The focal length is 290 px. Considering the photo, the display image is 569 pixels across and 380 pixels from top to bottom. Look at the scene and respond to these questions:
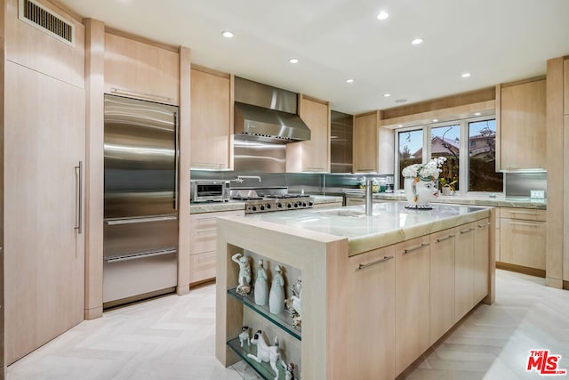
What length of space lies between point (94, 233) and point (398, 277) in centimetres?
236

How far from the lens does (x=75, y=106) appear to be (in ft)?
7.38

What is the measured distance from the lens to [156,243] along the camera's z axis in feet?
9.04

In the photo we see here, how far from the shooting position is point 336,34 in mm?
2617

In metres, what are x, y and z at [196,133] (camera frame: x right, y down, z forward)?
(-1.01, -0.64, 3.26)

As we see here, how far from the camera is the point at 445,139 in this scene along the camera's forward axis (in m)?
4.98

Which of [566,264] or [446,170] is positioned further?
[446,170]

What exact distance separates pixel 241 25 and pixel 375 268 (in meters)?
2.26

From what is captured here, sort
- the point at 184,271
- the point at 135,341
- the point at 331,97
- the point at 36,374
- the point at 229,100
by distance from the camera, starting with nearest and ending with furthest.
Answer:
the point at 36,374 → the point at 135,341 → the point at 184,271 → the point at 229,100 → the point at 331,97

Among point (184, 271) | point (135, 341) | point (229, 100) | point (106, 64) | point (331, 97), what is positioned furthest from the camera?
point (331, 97)

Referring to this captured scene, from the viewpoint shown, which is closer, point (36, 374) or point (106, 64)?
point (36, 374)

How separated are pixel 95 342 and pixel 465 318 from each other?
2.90 metres

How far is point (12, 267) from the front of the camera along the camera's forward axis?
1788 millimetres

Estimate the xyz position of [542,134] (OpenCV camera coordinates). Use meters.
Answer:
(3.21, -0.68, 3.56)

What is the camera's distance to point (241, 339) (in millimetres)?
1779

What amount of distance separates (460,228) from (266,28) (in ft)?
7.49

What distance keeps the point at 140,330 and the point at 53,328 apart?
1.92ft

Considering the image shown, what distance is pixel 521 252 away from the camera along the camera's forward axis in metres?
3.55

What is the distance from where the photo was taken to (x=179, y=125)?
9.51ft

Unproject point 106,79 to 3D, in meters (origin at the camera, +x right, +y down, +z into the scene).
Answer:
(-1.54, -0.95, 2.47)

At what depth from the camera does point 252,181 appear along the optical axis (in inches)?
169

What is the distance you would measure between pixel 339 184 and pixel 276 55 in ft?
10.8

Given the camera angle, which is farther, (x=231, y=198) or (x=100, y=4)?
(x=231, y=198)
